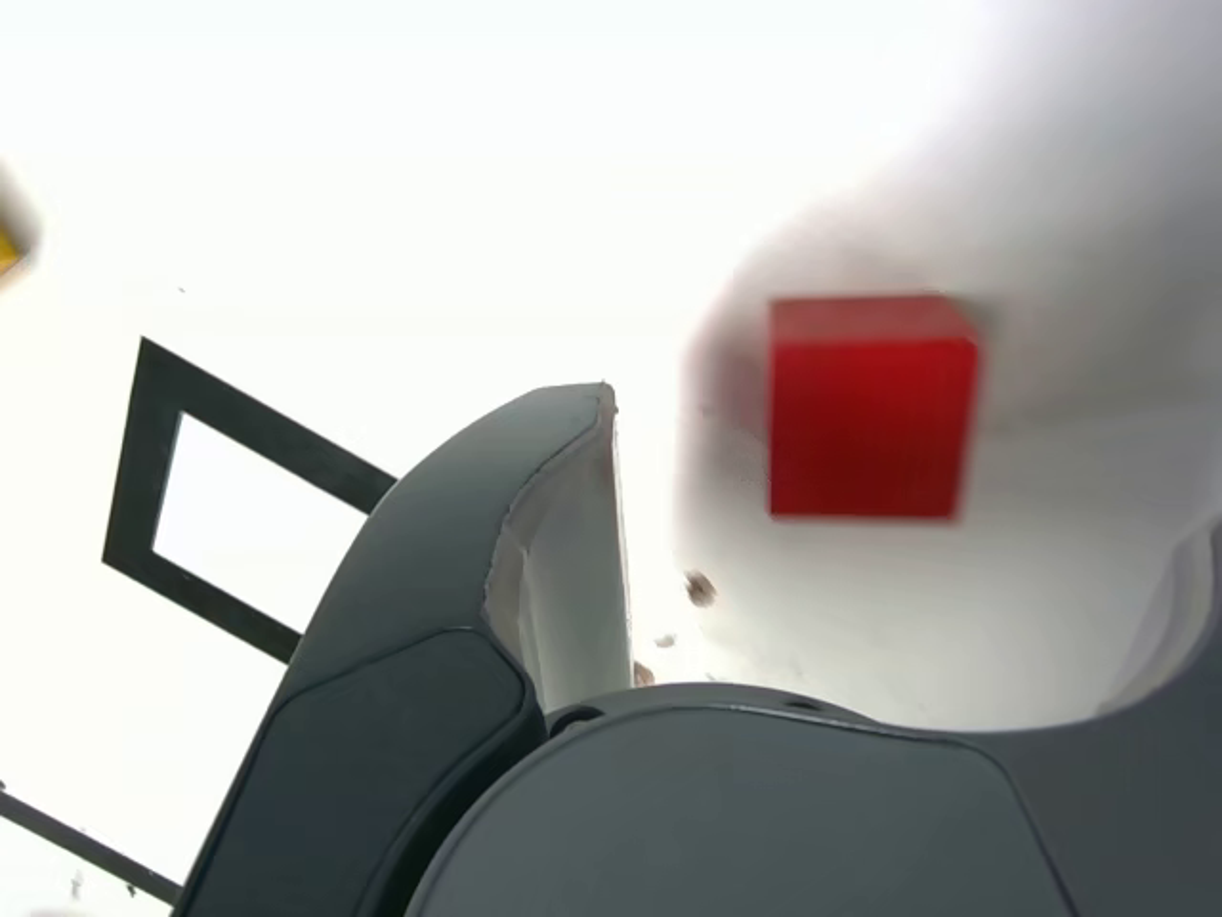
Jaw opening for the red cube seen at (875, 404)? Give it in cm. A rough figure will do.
4 cm

